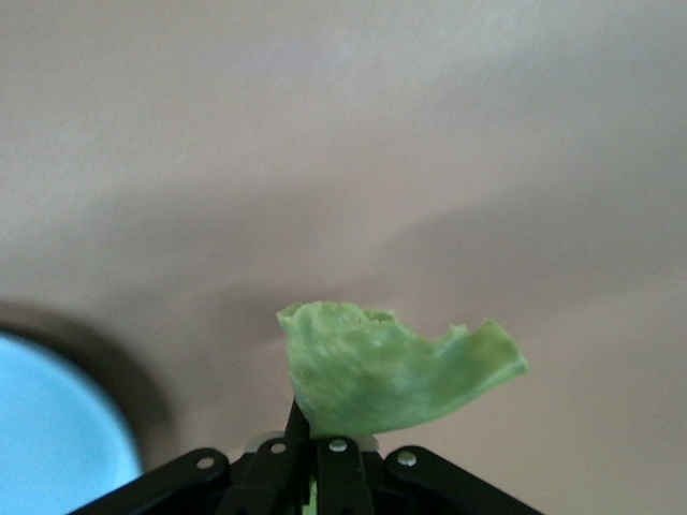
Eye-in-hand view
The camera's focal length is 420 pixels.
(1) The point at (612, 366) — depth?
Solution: Along the camera's viewing axis, the point at (612, 366) is 26.8 cm out.
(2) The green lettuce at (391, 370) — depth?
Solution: Along the camera's viewing axis, the green lettuce at (391, 370) is 14.1 cm out.
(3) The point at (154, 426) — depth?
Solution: Along the camera's viewing axis, the point at (154, 426) is 25.5 cm out.
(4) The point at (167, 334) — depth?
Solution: Along the camera's viewing axis, the point at (167, 334) is 24.0 cm out.
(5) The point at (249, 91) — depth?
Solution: Along the camera's viewing axis, the point at (249, 91) is 20.6 cm out.
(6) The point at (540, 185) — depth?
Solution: Along the camera's viewing axis, the point at (540, 185) is 23.0 cm out.
